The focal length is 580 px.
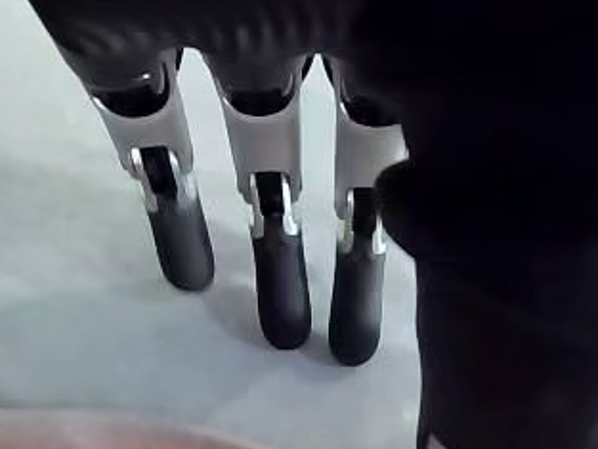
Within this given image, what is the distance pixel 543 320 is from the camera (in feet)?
0.166

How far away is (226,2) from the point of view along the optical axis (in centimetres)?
7.4

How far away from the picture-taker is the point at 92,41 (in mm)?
90

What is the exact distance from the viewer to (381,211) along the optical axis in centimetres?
6.5

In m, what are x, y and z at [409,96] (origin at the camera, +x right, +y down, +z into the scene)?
(0.011, -0.012, 0.059)

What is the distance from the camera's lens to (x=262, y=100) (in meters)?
0.118

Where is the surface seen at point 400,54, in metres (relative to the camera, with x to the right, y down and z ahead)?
(0.010, -0.016, 0.058)

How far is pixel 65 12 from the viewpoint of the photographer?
8.4 centimetres

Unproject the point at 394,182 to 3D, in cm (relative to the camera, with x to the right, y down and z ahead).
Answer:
(1.0, -0.5, 6.3)

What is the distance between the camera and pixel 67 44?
9.3cm

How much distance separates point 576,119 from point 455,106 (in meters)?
0.011

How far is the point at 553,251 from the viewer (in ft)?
0.163

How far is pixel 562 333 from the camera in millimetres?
50
